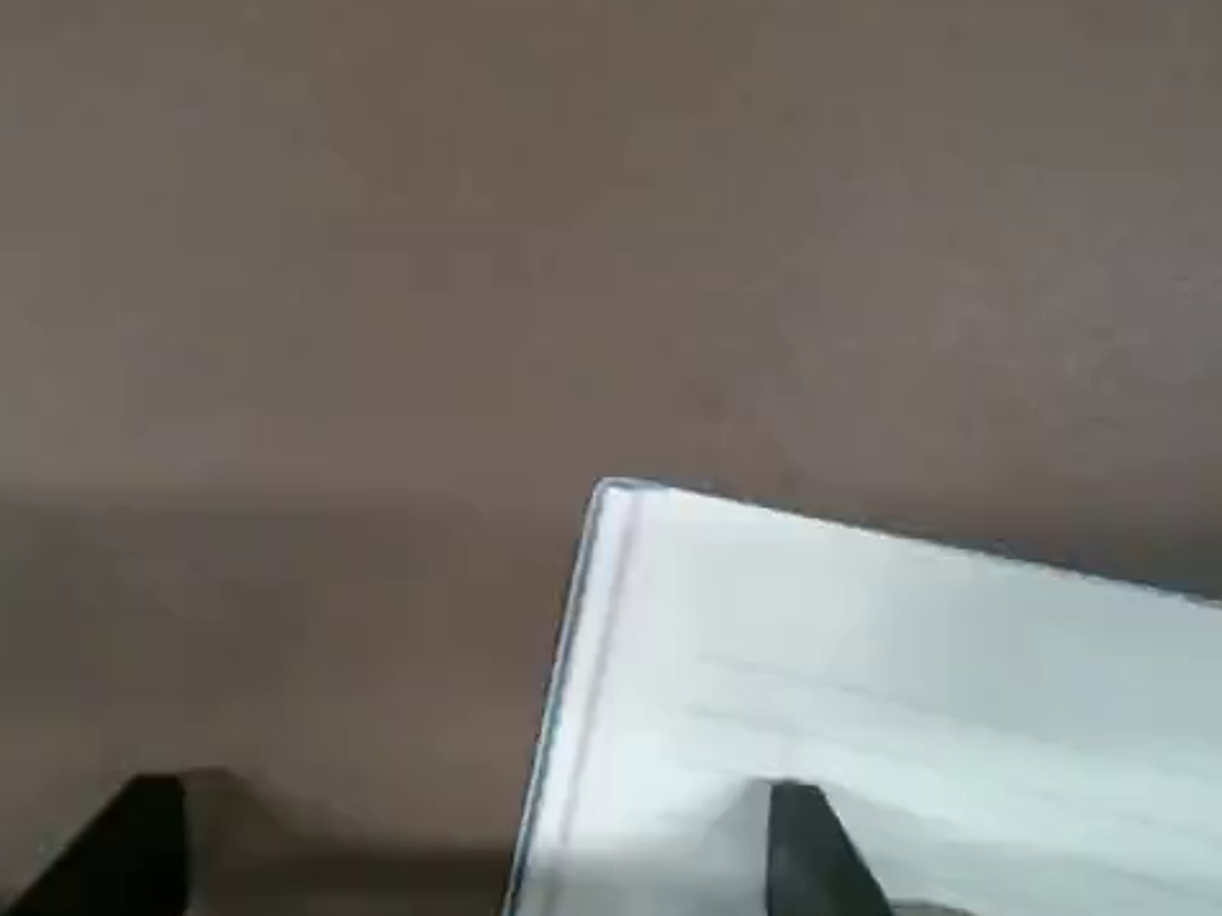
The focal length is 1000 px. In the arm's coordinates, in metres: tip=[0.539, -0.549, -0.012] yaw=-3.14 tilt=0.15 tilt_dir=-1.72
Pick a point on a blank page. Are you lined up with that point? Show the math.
Blank page: at (1105, 765)
Where the gripper would land: (483, 793)
Error right in the picture ≈ 0.088 m
Error up in the picture ≈ 0.009 m
Picture right, in the arm's axes = (cos(yaw), sin(yaw)) = (cos(-3.14), sin(-3.14)) = (-1.000, -0.002)
Picture up, in the arm's axes = (-sin(yaw), cos(yaw)) = (0.002, -1.000)
Move = error right × picture right + error up × picture up = 0.088 × (-1.000, -0.002) + 0.009 × (0.002, -1.000) = (-0.088, -0.009) m
Goal = tip + move = (0.539, -0.549) + (-0.088, -0.009) = (0.451, -0.558) m
Distance to move = √((-0.088)² + (-0.009)²) = 0.088 m
Lined up (within 0.02 m)? 0.088 ≥ 0.02, so no
